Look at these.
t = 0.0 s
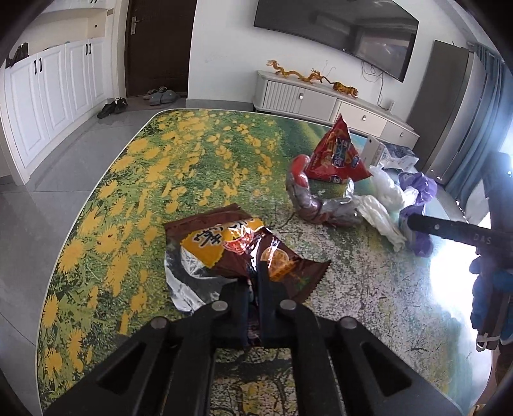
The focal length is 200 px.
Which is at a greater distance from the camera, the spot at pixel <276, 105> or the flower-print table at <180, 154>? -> spot at pixel <276, 105>
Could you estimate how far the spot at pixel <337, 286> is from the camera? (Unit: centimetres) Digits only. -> 13.7
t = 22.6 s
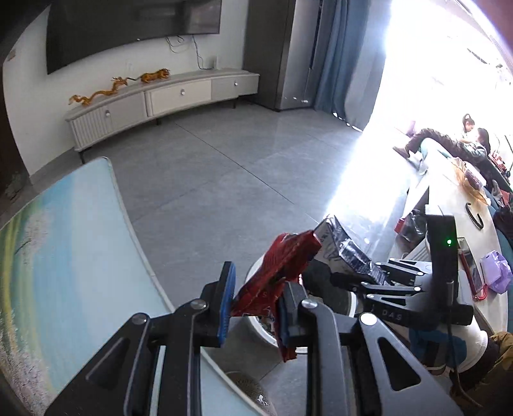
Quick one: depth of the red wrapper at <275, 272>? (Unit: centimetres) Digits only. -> 9.1
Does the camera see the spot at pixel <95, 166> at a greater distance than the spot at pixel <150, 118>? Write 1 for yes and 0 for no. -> 0
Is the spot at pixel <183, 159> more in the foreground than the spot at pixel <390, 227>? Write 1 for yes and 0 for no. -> 0
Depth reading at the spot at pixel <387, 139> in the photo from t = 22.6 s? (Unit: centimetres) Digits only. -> 189.5
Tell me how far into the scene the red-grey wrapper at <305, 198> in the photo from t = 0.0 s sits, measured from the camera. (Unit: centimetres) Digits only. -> 15.7
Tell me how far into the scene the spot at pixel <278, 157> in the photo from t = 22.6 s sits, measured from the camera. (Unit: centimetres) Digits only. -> 119.3
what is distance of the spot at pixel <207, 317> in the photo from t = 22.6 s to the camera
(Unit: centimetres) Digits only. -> 7.2
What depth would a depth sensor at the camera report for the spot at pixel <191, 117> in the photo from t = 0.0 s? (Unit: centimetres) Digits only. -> 29.9
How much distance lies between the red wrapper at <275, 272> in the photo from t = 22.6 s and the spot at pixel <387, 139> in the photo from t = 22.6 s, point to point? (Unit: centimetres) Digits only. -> 263.4
